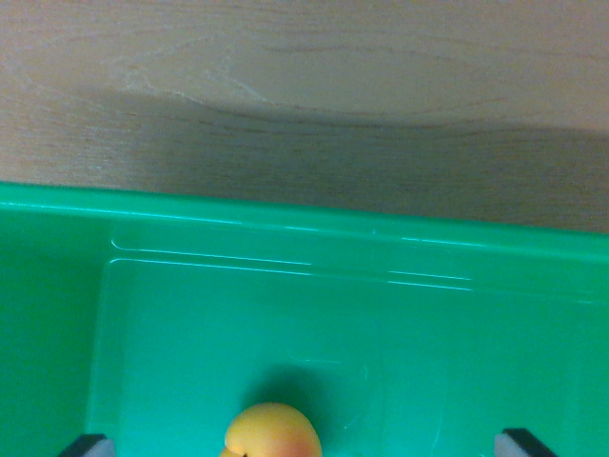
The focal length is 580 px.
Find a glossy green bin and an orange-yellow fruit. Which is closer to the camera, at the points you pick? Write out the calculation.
Glossy green bin: pixel (159, 314), depth ~ 37.5 cm
Orange-yellow fruit: pixel (269, 428), depth ~ 32.7 cm
Depths: 32.7 < 37.5
Closer to the camera: orange-yellow fruit
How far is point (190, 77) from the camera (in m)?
0.384
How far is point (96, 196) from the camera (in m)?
0.251
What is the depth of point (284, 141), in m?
0.383
